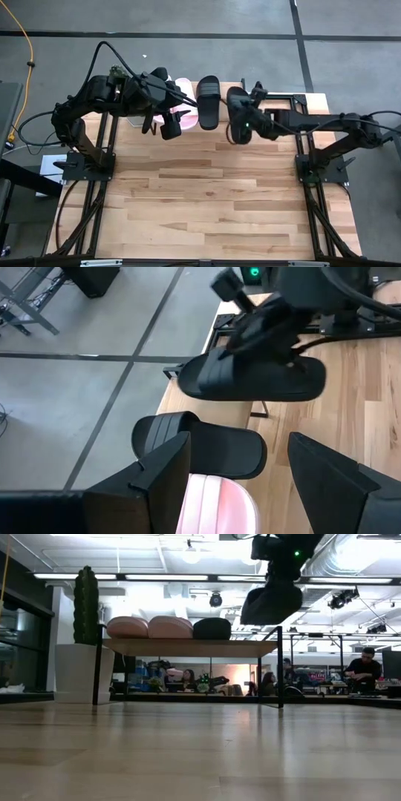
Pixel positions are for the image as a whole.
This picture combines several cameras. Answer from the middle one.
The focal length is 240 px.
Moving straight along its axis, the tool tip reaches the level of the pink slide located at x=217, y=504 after 0.16 meters.
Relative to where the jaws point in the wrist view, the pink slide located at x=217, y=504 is 0.19 meters down.
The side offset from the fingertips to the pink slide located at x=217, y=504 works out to 0.02 meters to the left.
